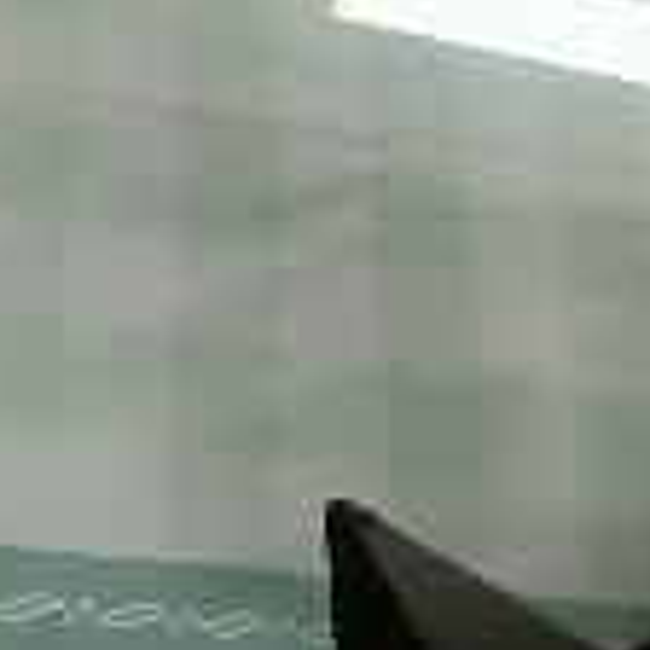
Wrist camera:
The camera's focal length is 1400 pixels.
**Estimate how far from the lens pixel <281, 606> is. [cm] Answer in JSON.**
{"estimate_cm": 45.8}

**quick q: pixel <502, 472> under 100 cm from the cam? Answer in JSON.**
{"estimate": true}

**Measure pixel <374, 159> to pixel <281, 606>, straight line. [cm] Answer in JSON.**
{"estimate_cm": 17.5}

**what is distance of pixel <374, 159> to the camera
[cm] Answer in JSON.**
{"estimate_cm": 53.2}

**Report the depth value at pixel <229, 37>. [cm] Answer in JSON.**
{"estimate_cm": 52.6}

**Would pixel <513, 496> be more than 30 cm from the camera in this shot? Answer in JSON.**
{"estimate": true}

